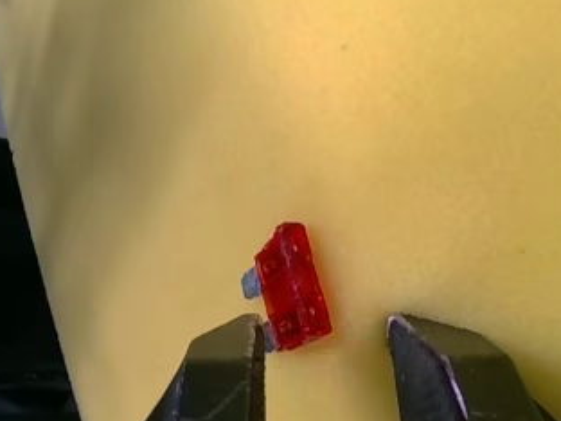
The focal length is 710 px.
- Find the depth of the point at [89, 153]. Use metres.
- Close to 0.216 metres.
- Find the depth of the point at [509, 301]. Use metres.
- Close to 0.088 metres.
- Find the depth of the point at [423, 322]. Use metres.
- Close to 0.095 metres.
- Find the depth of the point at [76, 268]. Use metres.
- Close to 0.229 metres.
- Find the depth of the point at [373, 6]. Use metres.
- Close to 0.110 metres.
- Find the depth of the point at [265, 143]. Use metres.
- Close to 0.134 metres.
